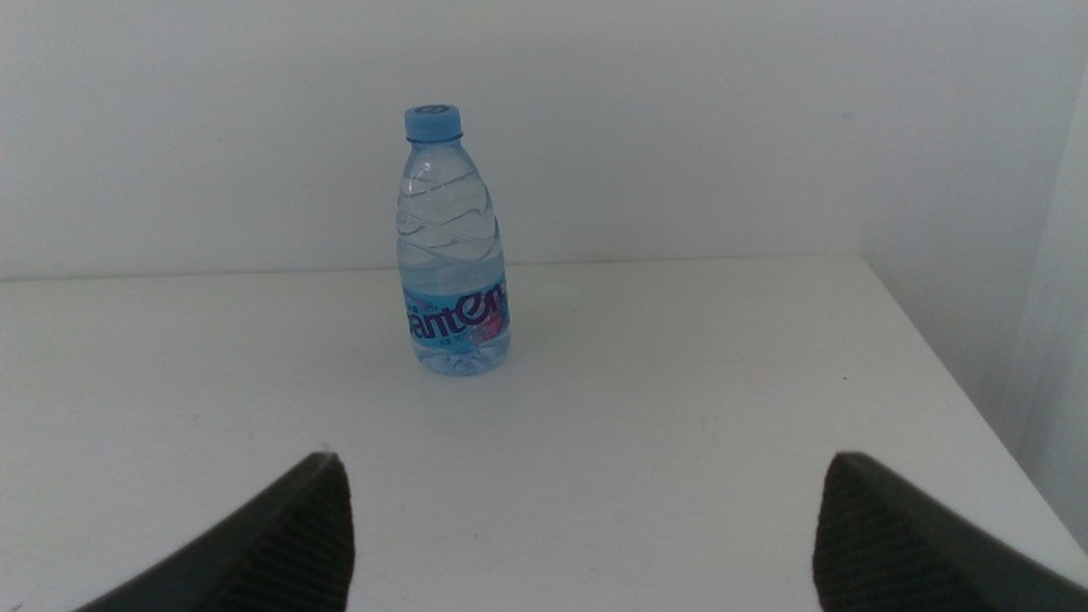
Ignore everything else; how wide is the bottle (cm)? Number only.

6.2

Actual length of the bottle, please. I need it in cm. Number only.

16.7

